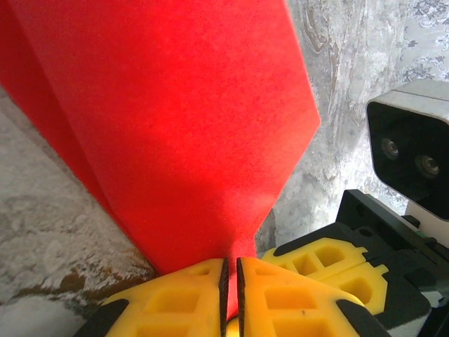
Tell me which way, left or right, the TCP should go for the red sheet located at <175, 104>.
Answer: left
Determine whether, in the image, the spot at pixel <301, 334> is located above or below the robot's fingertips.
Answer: below
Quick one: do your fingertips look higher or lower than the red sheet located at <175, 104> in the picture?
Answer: lower
